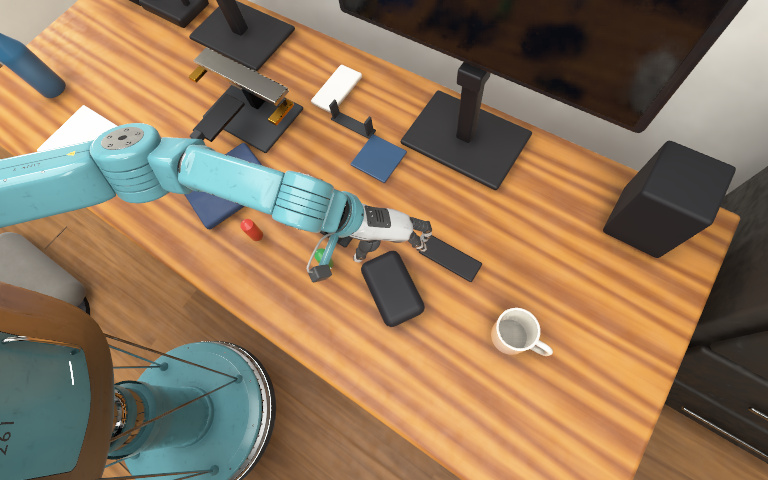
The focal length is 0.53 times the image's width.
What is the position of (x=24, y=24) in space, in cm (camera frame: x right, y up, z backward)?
(-131.5, 78.9, -152.8)

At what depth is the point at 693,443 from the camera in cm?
136.1

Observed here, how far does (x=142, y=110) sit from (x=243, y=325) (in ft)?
2.84

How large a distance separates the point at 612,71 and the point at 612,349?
1.649 feet

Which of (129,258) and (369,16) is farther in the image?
(129,258)

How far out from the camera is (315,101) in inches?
41.95

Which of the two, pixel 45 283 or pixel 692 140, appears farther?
pixel 45 283

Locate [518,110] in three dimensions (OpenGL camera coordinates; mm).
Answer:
(475, 457, -1474)

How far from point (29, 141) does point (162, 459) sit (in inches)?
38.14

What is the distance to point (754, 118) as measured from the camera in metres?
1.03

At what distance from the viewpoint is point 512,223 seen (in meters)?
0.91

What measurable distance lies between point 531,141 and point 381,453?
1.12 m

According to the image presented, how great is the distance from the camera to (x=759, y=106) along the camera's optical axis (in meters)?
1.00

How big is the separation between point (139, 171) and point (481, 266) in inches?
25.26

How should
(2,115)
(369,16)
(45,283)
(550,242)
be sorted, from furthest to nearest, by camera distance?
(45,283), (2,115), (550,242), (369,16)

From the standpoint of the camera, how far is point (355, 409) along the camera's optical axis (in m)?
1.49

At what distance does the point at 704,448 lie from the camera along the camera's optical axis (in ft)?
4.44

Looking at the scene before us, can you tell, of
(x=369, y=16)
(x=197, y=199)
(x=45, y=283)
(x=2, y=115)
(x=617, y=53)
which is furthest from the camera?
(x=45, y=283)

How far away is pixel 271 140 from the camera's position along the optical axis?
1.04 metres

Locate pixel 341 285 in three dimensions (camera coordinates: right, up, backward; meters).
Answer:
(-0.091, -0.097, -0.894)

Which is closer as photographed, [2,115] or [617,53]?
[617,53]

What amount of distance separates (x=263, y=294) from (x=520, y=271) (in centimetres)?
54.8

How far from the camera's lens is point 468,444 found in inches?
29.94
